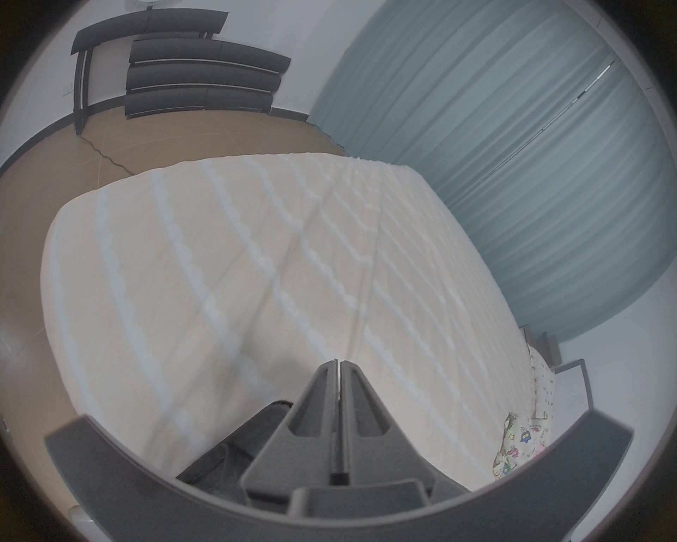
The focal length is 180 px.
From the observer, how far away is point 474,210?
3.778ft

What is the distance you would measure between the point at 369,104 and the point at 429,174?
0.847m

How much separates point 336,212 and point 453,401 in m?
0.434

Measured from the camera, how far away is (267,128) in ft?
3.992

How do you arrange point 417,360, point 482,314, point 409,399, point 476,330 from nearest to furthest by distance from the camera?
point 409,399
point 417,360
point 476,330
point 482,314

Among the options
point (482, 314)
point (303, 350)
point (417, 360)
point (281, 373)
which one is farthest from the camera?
point (482, 314)

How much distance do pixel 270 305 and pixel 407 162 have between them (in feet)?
5.293

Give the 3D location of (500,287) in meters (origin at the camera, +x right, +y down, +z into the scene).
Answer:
(1.355, 0.141, 1.214)

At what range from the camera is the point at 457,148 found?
1046 millimetres

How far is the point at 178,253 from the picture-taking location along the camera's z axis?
0.518ft

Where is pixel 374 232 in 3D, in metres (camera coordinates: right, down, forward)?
(0.076, -0.078, 0.369)

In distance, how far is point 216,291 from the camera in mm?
167

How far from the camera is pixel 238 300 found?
0.176m

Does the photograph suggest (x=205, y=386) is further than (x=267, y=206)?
No

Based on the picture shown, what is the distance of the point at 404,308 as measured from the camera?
12.31 inches

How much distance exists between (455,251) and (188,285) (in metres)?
0.804

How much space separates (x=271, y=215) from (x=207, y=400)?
23.7cm

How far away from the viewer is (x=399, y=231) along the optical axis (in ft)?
1.458

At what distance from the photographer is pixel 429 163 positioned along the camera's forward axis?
122.8 centimetres

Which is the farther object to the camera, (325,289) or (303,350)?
(325,289)

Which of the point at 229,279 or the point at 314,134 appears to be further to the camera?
the point at 314,134

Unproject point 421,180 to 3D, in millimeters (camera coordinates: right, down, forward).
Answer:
(489, -528, 955)

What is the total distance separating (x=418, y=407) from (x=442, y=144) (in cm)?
160.2
